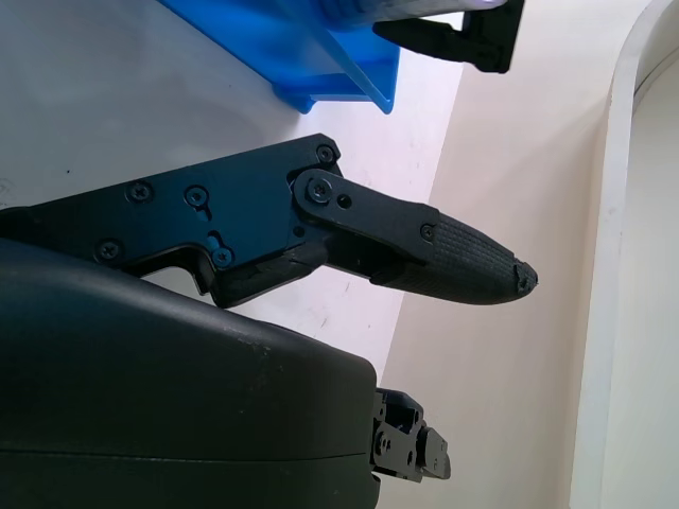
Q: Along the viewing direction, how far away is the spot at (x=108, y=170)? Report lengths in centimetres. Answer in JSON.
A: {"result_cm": 19.3}
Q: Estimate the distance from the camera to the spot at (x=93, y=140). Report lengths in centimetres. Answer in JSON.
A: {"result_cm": 18.6}
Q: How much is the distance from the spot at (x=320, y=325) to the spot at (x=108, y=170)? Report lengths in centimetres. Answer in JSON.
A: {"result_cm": 21.4}
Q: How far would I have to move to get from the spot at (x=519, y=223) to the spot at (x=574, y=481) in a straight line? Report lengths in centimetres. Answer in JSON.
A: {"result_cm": 38.7}
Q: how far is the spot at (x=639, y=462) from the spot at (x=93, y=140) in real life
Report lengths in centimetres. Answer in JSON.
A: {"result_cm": 72.6}
